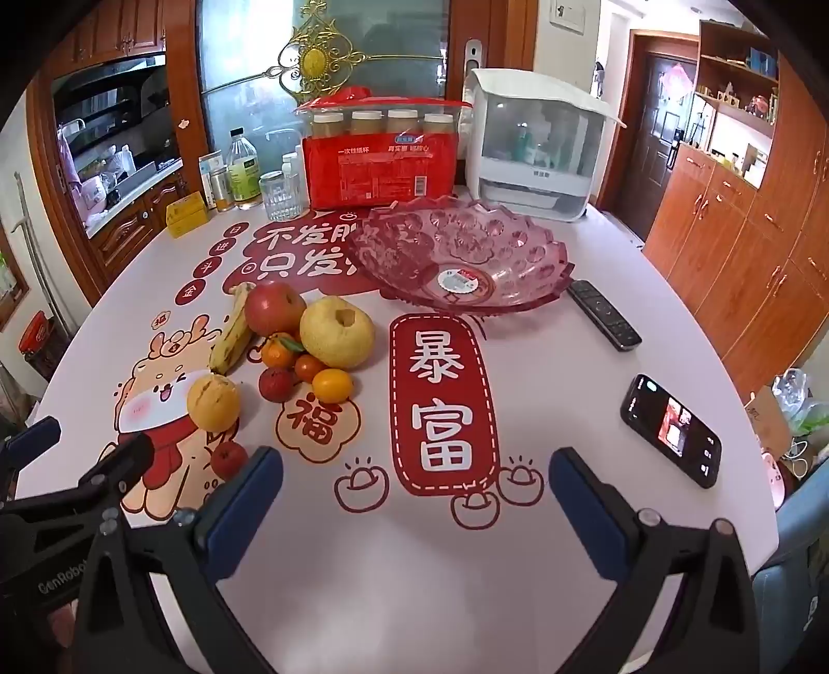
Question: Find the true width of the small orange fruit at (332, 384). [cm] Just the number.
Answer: 3.8

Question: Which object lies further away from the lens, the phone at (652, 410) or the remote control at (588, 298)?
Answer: remote control

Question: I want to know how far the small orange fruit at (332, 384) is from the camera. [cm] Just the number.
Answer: 27.4

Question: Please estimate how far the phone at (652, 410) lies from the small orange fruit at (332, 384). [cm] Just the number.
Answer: 33.7

